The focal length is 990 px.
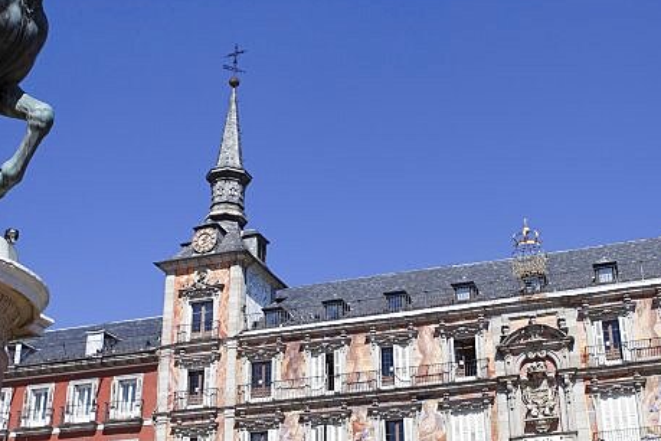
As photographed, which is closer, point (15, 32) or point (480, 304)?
point (15, 32)

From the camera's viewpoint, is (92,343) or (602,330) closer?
(602,330)

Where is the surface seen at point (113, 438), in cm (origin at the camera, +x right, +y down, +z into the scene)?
(-859, 864, 3946)

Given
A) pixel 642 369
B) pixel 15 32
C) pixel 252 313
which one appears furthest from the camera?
pixel 252 313

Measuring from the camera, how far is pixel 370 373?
37.3 m

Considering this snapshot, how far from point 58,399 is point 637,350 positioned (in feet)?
76.3

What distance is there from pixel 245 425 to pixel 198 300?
5.85 metres

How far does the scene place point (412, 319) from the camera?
37635mm

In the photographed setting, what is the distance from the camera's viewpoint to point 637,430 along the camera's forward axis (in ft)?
111

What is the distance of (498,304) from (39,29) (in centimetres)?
3231

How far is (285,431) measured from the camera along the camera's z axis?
37243mm

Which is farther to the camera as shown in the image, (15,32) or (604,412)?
(604,412)

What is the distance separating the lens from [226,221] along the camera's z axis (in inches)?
1706

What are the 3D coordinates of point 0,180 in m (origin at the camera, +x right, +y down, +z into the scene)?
(-1.77, -0.21, 5.36)

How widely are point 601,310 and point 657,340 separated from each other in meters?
2.25

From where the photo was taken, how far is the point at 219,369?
3891 centimetres

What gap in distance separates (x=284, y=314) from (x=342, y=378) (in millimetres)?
4935

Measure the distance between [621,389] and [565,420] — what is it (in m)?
2.26

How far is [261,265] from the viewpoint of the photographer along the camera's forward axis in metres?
42.5

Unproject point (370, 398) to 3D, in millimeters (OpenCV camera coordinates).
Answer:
(1512, 6612, 36684)

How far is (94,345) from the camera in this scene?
42.8m

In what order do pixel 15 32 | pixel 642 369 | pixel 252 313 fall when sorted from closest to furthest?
pixel 15 32 → pixel 642 369 → pixel 252 313

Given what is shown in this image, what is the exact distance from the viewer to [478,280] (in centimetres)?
4127
